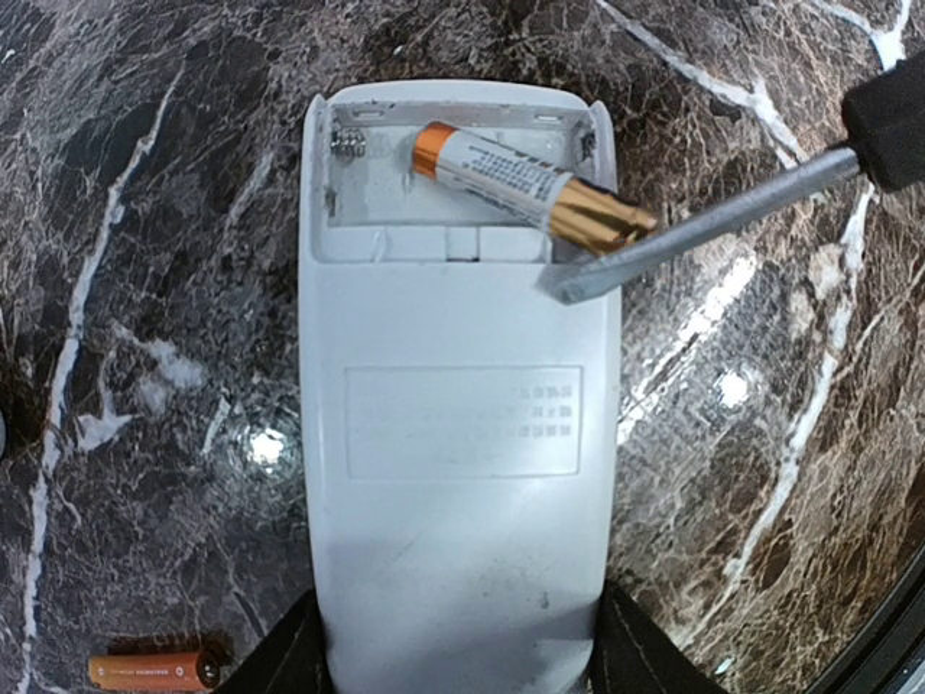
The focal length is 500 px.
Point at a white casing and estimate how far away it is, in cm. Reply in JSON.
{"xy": [460, 393], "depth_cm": 7.7}
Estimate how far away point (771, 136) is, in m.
0.091
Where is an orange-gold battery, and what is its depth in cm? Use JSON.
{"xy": [165, 671], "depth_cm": 9.1}
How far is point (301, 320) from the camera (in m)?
0.077
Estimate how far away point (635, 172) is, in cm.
9.2
